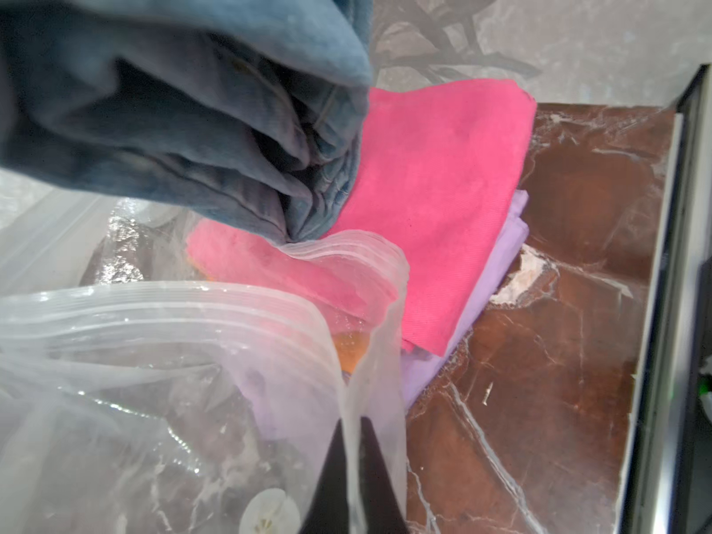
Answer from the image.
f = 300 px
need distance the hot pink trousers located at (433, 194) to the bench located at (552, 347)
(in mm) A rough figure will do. ~147 millimetres
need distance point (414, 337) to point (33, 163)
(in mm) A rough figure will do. ~179 millimetres
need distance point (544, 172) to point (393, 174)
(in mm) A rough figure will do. ~177 millimetres
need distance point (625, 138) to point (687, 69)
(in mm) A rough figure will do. ~107 millimetres
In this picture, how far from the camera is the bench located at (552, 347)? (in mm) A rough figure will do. ~237 millimetres
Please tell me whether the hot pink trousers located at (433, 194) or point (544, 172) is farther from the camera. point (544, 172)
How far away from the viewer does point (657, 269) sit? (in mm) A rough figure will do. ~240 millimetres
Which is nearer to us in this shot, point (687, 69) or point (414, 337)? point (414, 337)
